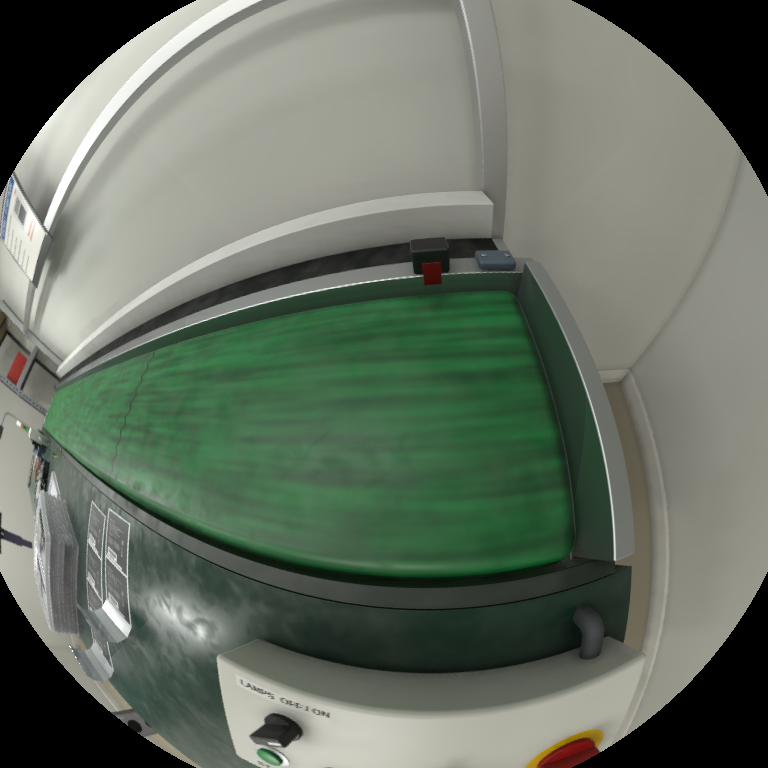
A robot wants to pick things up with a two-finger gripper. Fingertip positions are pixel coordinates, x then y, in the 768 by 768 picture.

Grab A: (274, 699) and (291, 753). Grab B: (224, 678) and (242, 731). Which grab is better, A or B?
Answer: A

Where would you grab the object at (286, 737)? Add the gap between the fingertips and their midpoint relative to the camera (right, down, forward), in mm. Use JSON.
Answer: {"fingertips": [[250, 712], [314, 740]], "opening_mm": 45, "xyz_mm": [-62, 207, 39]}

